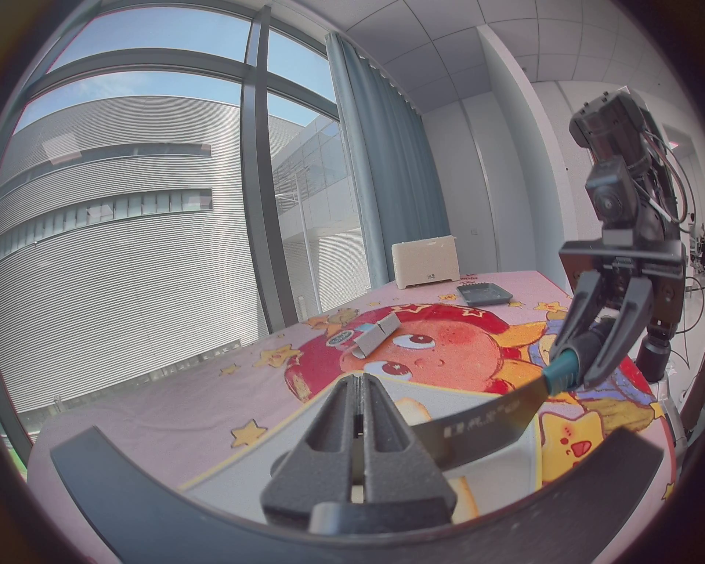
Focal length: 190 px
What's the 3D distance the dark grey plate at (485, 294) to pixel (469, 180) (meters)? About 2.501 m, straight-line.
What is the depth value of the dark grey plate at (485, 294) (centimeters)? About 40.9 cm from the camera.
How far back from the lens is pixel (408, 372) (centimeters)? It's 20.5 cm away.
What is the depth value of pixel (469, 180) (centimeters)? Approximately 209.4 cm.
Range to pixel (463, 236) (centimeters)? Pixel (463, 236) sits about 232.3 cm away.
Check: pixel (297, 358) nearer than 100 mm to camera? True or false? False.
